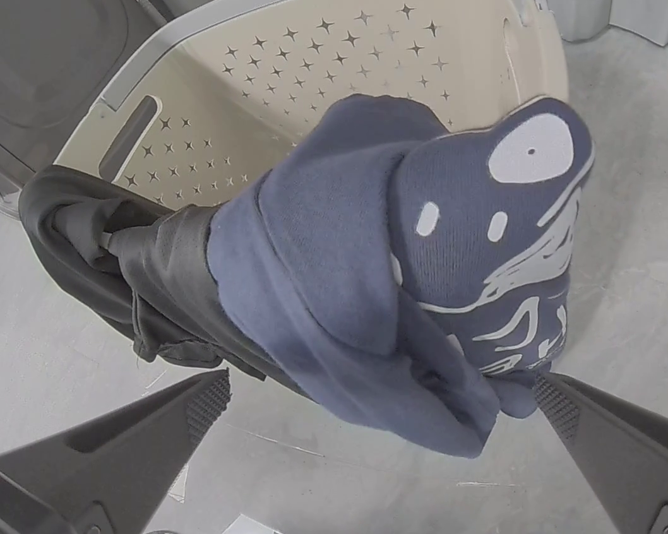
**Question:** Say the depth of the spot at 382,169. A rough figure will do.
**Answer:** 7 centimeters

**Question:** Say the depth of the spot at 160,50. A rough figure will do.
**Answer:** 30 centimeters

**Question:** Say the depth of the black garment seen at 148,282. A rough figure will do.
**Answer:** 19 centimeters

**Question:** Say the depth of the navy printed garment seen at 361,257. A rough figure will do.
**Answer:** 7 centimeters

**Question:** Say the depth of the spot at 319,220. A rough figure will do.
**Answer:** 8 centimeters

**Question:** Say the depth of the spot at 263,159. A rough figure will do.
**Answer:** 45 centimeters

